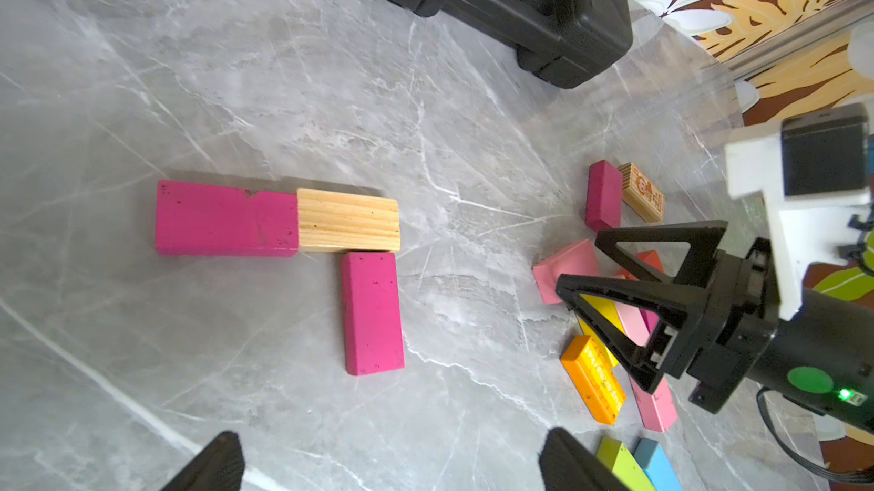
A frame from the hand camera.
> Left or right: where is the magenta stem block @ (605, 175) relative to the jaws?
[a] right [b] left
a
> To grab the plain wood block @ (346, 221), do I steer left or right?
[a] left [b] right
a
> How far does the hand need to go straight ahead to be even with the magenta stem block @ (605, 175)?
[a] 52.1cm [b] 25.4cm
b
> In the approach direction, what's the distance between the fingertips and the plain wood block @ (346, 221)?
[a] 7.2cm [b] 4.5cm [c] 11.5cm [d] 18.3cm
c
